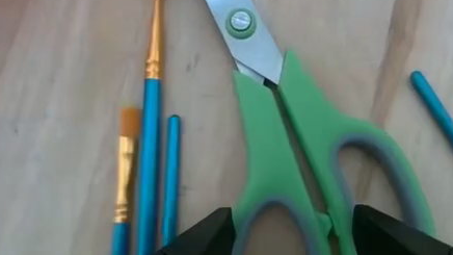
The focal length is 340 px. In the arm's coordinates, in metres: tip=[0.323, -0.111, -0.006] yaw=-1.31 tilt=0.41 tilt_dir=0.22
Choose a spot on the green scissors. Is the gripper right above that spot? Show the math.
Green scissors: pixel (308, 207)
Where the gripper would land: (289, 216)
Error right in the picture ≈ 0.006 m
Error up in the picture ≈ 0.004 m
Picture right, in the arm's axes = (cos(yaw), sin(yaw)) = (cos(-1.31), sin(-1.31)) = (0.258, -0.966)
Picture up, in the arm's axes = (-sin(yaw), cos(yaw)) = (0.966, 0.258)
Move = error right · picture right + error up · picture up = 0.006 · (0.258, -0.966) + 0.004 · (0.966, 0.258) = (0.005, -0.005) m
Goal = tip + move = (0.323, -0.111) + (0.005, -0.005) = (0.328, -0.116) m
Length of the move = √(0.005² + (-0.005)²) = 0.007 m
Lined up (within 0.02 m)? 0.007 < 0.02, so yes
